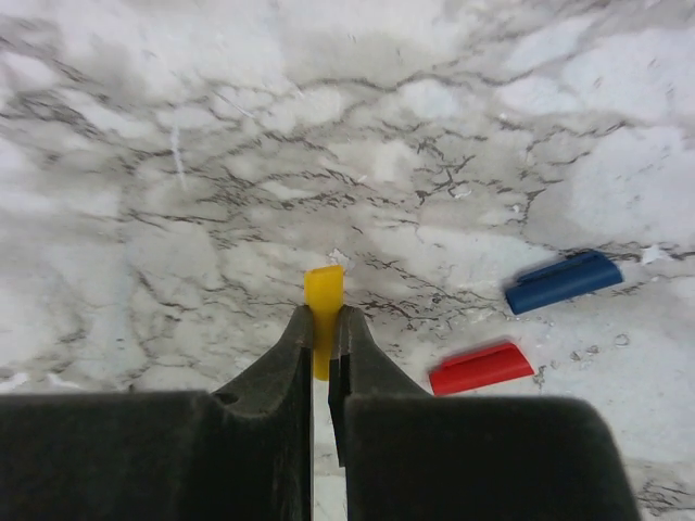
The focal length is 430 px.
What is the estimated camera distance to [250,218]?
17.8cm

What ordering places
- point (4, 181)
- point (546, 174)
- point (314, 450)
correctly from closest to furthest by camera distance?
point (314, 450), point (546, 174), point (4, 181)

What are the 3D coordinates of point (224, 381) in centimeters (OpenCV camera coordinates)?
(-5.9, 5.6, 20.2)

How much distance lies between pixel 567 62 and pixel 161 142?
157mm

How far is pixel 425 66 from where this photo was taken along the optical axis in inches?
6.12

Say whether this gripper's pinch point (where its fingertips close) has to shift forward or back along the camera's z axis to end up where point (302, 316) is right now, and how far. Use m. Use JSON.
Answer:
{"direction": "back", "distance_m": 0.019}

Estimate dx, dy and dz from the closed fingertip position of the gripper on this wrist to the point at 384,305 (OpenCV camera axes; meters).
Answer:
(0.022, 0.000, 0.033)

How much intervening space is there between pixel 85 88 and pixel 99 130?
0.66 inches

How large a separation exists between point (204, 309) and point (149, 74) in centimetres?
10.0

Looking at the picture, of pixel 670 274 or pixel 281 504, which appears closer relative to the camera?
pixel 281 504

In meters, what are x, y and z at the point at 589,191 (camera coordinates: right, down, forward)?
(0.091, -0.027, 0.161)

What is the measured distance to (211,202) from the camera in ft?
0.58

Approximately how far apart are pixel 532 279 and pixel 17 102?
222mm

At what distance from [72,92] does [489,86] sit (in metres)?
0.17

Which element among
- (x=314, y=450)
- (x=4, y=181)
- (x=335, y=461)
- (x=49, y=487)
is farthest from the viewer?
(x=4, y=181)

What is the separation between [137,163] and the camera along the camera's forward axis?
0.581 feet

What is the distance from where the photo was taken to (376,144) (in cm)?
16.5

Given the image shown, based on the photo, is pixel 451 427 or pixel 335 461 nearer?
pixel 451 427

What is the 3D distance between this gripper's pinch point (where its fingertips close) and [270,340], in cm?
5.5

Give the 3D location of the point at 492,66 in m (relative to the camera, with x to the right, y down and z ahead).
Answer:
(0.052, -0.071, 0.153)

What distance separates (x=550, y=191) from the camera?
0.16 m

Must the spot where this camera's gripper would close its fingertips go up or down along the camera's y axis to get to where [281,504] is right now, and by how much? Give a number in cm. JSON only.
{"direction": "down", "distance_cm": 1.8}

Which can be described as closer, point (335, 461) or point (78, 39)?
point (335, 461)

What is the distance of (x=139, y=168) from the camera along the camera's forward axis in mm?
178

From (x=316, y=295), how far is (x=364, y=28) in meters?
0.10

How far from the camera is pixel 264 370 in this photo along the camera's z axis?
89mm

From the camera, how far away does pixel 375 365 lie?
9.2 centimetres
